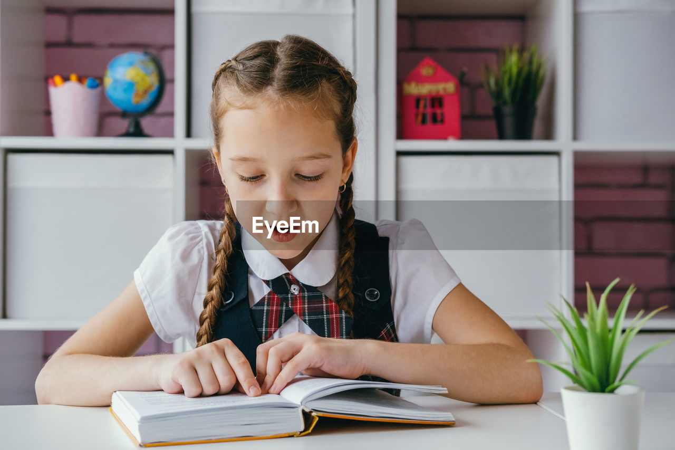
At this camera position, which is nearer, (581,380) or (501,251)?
(581,380)

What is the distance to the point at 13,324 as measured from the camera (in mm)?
1445

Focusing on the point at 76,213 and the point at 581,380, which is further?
the point at 76,213

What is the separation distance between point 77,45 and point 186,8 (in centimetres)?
45

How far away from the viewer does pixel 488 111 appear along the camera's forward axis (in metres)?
1.80

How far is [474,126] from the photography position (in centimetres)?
180

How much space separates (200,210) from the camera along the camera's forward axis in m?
1.74

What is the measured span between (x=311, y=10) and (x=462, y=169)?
1.84 ft

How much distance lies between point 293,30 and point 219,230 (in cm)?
66

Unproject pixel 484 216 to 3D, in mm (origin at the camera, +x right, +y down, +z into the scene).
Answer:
(379, -22, 1541)

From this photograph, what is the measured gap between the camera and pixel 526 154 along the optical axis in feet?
5.24

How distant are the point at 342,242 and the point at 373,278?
87 millimetres

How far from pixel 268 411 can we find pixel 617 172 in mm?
1552

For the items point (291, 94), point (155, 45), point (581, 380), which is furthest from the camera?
point (155, 45)

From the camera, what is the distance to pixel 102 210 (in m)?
1.49

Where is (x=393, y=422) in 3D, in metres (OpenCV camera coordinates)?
(0.06, 0.22, 0.68)

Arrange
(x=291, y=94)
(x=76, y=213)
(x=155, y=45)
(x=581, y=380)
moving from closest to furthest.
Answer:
(x=581, y=380) → (x=291, y=94) → (x=76, y=213) → (x=155, y=45)

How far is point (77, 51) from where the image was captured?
175cm

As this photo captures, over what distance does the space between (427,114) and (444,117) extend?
4 centimetres

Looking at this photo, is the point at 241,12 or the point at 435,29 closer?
the point at 241,12

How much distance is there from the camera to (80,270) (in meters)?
1.49

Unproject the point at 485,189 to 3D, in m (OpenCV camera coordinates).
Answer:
(0.38, -0.09, 1.53)

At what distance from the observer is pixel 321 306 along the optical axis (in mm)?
1046
